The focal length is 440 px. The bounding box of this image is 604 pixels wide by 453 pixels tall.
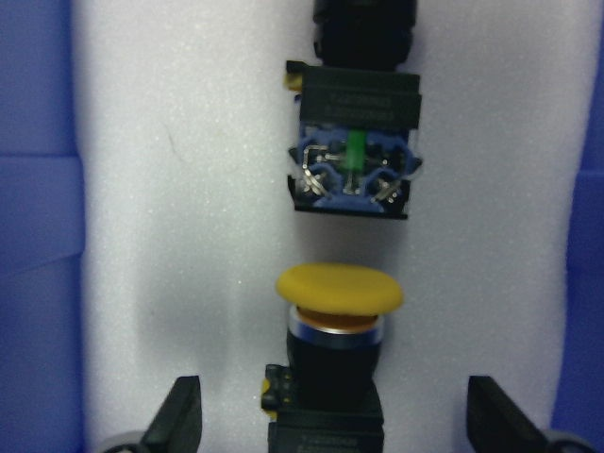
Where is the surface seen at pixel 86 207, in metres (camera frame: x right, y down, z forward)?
(-0.075, -0.007, 0.151)

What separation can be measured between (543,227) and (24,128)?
0.166 m

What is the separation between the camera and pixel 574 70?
144mm

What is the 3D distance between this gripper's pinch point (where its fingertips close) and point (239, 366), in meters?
0.037

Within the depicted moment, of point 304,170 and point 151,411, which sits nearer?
point 304,170

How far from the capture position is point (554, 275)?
6.06 inches

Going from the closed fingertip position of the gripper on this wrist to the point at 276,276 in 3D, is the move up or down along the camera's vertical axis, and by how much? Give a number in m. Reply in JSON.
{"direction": "up", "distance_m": 0.041}

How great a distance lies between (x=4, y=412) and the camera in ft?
0.391

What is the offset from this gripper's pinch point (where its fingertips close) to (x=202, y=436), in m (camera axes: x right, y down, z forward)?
(-0.050, 0.020, 0.002)

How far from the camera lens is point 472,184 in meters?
0.150

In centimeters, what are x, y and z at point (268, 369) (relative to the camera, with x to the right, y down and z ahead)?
(-1.2, 4.9, 15.1)

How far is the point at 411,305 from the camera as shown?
0.512ft

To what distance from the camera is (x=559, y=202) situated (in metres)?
0.150

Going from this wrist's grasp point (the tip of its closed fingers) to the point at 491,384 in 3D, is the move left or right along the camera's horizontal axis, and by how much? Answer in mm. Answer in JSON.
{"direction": "right", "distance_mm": 46}

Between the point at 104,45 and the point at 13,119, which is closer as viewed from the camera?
the point at 13,119

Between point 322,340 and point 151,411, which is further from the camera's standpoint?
point 151,411

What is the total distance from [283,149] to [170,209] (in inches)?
1.74

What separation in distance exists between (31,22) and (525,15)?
0.497 ft

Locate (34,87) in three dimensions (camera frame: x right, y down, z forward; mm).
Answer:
(-79, -41, 127)

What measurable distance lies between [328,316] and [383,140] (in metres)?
0.053

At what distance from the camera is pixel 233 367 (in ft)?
0.522

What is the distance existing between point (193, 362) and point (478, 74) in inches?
5.52

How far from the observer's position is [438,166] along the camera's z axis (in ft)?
0.490

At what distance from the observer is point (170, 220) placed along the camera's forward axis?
0.498 feet
